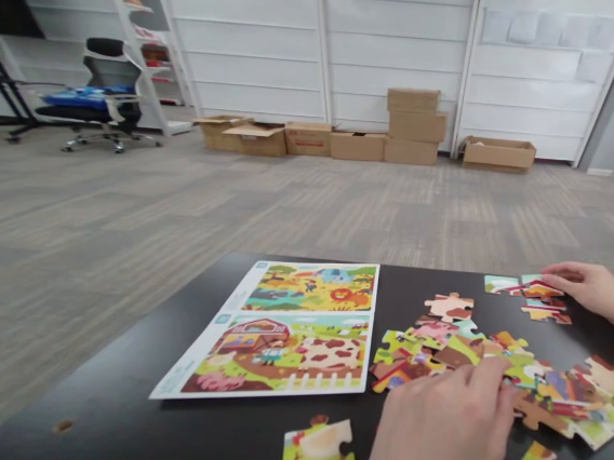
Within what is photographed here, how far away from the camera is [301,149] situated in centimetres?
304.3

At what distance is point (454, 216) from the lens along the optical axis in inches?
69.85

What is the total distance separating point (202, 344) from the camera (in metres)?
0.421

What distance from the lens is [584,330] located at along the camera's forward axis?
0.340m

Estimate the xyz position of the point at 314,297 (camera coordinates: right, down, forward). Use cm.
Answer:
(1.3, 11.6, 46.8)

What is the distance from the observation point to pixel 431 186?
220.3 centimetres

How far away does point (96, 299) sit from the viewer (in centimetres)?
150.9

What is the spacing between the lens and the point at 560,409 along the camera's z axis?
0.247 meters

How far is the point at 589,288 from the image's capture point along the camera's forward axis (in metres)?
0.332

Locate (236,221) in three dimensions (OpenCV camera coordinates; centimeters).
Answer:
(-32.5, -6.8, 197.4)

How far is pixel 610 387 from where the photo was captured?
26.1 centimetres
